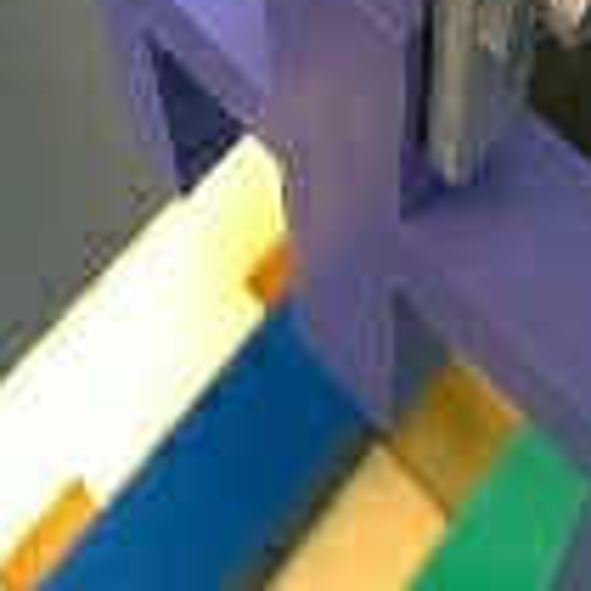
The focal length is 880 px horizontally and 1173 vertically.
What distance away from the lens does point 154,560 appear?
0.237 meters

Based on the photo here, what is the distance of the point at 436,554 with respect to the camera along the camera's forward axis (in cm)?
23.0

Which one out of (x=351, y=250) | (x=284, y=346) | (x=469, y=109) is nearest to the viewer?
(x=469, y=109)

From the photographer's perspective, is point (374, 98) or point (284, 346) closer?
point (374, 98)

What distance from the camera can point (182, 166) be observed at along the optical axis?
23.6 centimetres

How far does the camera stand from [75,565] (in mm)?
238

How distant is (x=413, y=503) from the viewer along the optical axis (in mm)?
262

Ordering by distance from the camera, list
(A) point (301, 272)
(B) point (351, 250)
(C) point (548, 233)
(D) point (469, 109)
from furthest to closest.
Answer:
(A) point (301, 272), (B) point (351, 250), (C) point (548, 233), (D) point (469, 109)

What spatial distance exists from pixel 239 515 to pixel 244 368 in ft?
0.105

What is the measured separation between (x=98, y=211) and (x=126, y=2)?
0.189 meters

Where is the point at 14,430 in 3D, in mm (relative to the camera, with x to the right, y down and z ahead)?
(-89, 32, 285)

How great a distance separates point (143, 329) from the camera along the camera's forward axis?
0.295 meters

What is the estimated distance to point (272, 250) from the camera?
30.5 cm

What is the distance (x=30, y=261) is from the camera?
37.2 centimetres

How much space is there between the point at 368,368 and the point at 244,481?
5.9 cm

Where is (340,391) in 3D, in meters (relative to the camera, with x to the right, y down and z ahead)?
(0.013, 0.020, 0.251)

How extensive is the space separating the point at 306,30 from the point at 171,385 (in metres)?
0.159

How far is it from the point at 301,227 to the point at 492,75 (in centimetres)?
6.7

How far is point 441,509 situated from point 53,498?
0.389 ft

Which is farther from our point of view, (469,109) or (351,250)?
(351,250)

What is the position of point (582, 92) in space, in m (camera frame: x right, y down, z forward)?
(0.118, -0.063, 0.354)

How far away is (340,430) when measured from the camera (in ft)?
0.808

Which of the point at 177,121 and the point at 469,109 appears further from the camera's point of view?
the point at 177,121
